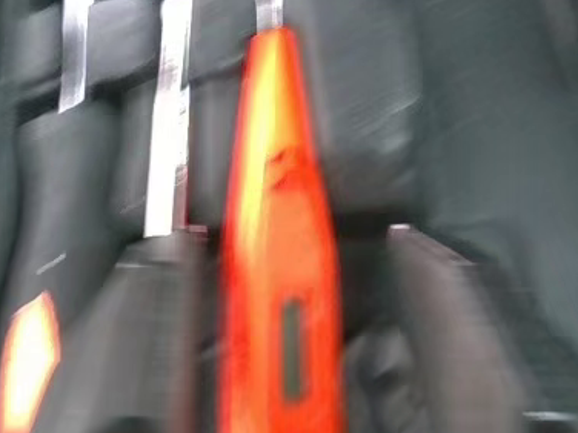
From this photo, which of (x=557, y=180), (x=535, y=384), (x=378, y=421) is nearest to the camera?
(x=535, y=384)

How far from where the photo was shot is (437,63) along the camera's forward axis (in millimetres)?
123

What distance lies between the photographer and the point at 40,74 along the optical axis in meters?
0.124

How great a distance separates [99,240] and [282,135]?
0.127 feet

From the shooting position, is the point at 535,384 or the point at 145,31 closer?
the point at 535,384

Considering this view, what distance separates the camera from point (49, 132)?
0.117 meters

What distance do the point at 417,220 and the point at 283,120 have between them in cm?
3.0

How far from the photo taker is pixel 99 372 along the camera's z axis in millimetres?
66

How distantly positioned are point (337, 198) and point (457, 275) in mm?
28

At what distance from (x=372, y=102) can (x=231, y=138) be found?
26 mm

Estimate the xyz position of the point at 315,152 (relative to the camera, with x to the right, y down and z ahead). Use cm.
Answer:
(0.4, -1.1, 10.4)

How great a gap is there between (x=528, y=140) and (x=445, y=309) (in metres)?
0.048

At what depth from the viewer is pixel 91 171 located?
11.4 cm

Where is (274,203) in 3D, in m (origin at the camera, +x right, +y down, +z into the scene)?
(-0.002, -0.002, 0.100)

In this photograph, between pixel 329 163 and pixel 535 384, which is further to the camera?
pixel 329 163

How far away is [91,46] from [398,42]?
62mm

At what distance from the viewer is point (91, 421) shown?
61mm

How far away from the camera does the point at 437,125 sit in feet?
0.390

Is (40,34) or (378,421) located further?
(40,34)

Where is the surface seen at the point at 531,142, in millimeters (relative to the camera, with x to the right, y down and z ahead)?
(45, -14, 114)

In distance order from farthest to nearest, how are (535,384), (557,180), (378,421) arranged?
(557,180) → (378,421) → (535,384)

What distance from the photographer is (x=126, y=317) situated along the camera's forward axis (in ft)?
0.251

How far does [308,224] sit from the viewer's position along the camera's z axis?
0.326ft
